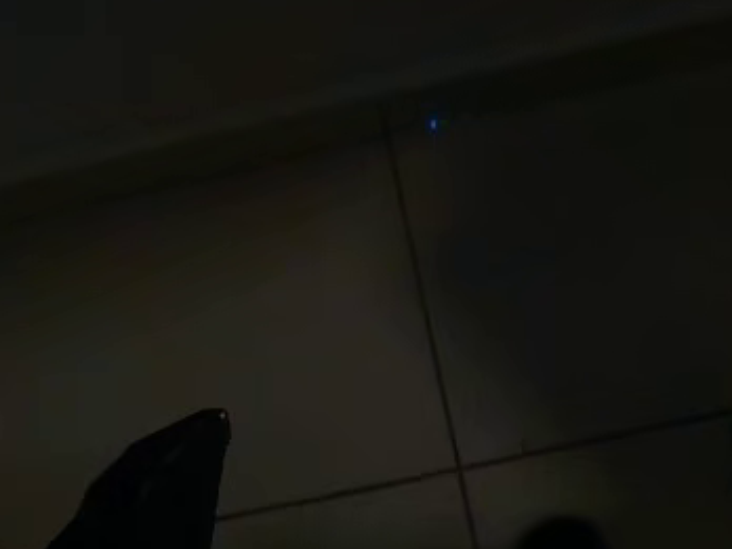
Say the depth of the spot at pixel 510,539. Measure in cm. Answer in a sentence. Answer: The spot at pixel 510,539 is at a depth of 61.5 cm.
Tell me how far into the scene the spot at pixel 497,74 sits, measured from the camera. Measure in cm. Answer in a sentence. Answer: The range from the camera to the spot at pixel 497,74 is 60.1 cm.
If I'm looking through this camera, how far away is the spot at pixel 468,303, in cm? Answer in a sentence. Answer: The estimated depth of the spot at pixel 468,303 from the camera is 64.3 cm.
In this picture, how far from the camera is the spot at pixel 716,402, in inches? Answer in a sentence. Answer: The spot at pixel 716,402 sits 24.1 in from the camera.
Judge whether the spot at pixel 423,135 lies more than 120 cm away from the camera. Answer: No.
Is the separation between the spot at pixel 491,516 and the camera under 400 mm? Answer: No.
